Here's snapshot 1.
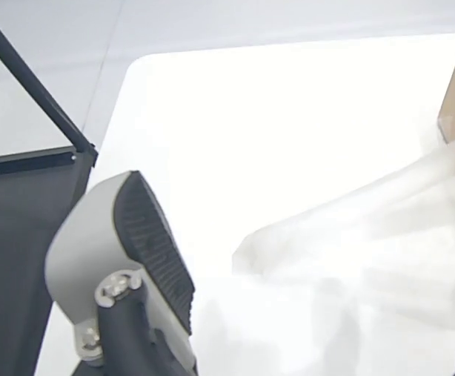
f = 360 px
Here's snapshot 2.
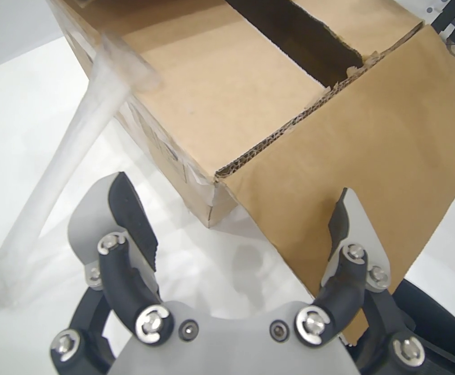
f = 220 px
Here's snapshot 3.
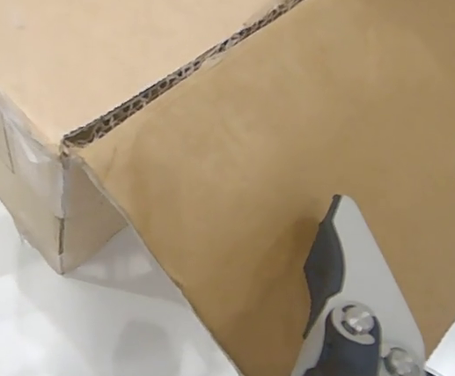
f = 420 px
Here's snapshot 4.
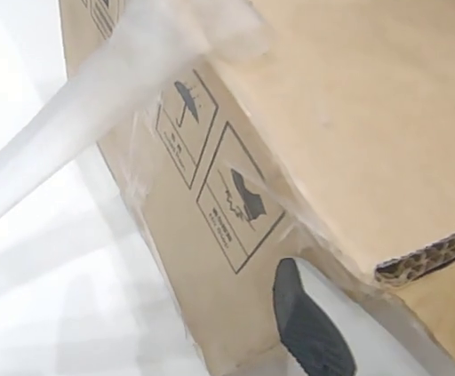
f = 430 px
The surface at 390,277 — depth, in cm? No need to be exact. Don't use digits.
Eleven centimetres
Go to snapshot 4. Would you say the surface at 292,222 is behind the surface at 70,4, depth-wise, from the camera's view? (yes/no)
No
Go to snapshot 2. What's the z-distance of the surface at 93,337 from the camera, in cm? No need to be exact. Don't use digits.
Seven centimetres
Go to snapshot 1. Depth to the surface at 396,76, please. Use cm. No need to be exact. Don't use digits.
Forty-one centimetres
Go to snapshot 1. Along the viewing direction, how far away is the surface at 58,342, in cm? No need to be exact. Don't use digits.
Thirty-three centimetres
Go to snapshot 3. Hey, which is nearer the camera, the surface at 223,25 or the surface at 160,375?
The surface at 223,25
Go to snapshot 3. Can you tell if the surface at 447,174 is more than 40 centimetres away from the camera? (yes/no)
No
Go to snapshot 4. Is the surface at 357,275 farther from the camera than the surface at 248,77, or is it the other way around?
The surface at 248,77
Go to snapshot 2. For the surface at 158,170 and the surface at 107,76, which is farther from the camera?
The surface at 158,170
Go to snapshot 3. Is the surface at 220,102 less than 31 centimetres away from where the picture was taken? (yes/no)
Yes
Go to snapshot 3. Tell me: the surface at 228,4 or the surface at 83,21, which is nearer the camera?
The surface at 83,21
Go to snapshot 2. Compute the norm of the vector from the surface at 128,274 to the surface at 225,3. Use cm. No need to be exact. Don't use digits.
Twenty-two centimetres
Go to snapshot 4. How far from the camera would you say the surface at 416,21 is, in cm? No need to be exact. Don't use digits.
Seventeen centimetres
